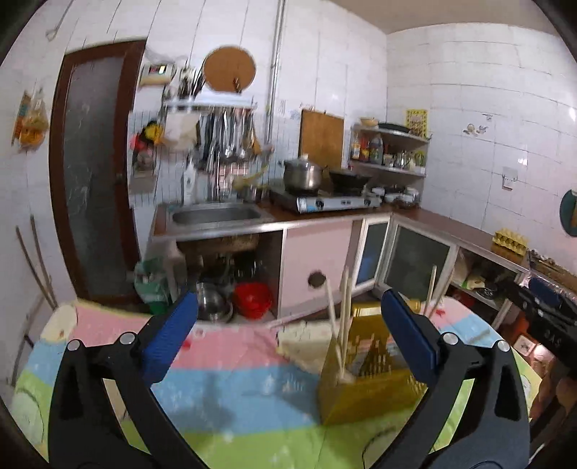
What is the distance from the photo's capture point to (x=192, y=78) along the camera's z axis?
103.8 cm

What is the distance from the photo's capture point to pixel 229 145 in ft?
4.143

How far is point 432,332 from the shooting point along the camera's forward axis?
69 mm

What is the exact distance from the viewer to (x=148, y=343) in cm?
6.2

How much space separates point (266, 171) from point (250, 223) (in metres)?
0.633

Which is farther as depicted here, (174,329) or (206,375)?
(206,375)

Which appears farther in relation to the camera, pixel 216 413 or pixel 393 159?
pixel 393 159

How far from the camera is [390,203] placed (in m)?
1.800

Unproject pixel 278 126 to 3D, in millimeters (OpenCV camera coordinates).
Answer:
(-68, -741, 1474)

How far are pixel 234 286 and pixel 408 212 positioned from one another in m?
1.400

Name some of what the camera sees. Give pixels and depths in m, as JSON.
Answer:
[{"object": "yellow slotted utensil holder", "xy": [364, 364], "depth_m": 0.273}, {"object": "table cover", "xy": [224, 390], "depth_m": 0.260}]

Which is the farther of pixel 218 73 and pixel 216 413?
pixel 218 73

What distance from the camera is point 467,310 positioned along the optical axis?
1.363 ft

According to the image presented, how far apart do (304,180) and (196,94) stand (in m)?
0.863

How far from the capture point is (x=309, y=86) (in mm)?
1474

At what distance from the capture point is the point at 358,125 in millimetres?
1767

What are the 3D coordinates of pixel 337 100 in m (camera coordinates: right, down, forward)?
(0.421, -1.101, 1.646)

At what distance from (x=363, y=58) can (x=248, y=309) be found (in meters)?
2.372
